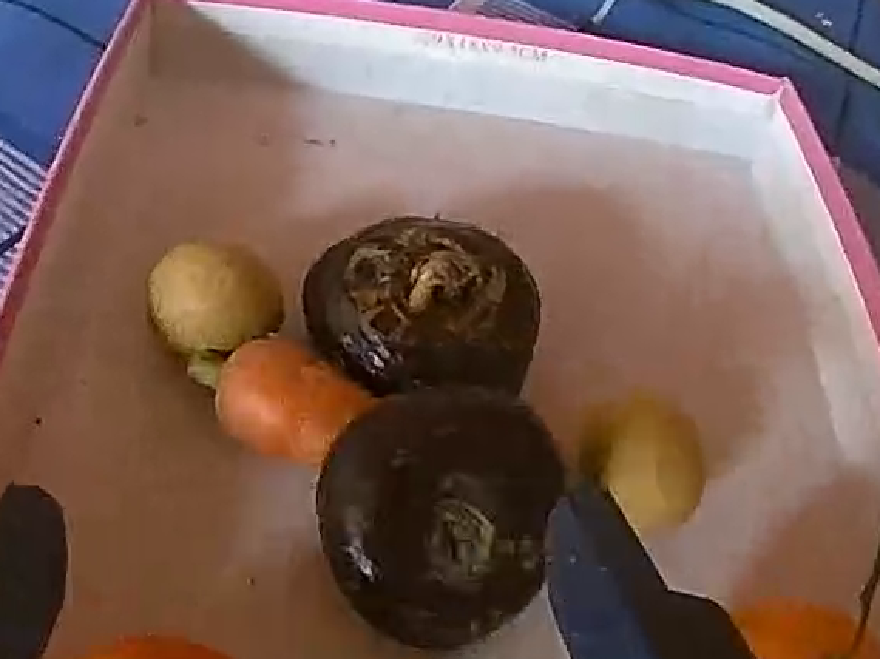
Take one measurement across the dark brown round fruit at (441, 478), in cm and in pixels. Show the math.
Real size: about 4.2 cm
Endpoints: (405, 642), (462, 387)
Size in pixels = sqrt((462 - 405)^2 + (642 - 387)^2) = 261 px
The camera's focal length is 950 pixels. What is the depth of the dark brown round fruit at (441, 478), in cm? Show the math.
Depth = focal length * real size / size in pixels = 950 * 4.2 / 261 = 15.3 cm
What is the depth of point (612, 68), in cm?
24.4
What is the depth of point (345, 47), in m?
0.249
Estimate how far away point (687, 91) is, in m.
0.244
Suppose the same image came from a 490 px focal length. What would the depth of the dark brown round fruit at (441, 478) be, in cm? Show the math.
Depth = focal length * real size / size in pixels = 490 * 4.2 / 261 = 7.9 cm
